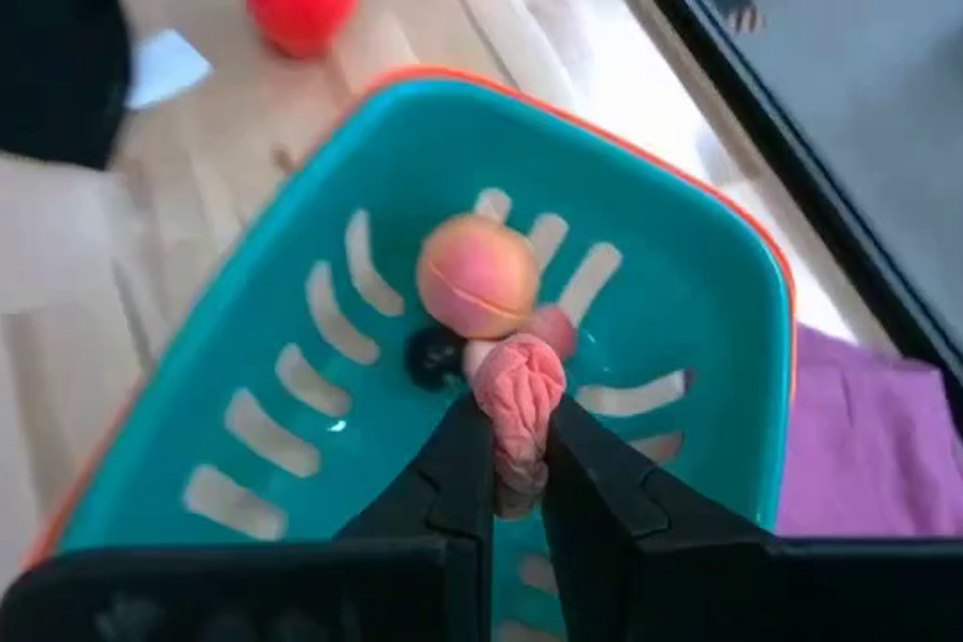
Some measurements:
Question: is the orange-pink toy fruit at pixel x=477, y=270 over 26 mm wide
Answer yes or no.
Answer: yes

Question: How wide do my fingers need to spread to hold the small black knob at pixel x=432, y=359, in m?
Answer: 0.024 m

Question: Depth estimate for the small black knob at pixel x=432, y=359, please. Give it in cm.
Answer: 24.3 cm

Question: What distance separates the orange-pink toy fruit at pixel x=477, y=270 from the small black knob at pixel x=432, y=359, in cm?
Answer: 4.2 cm

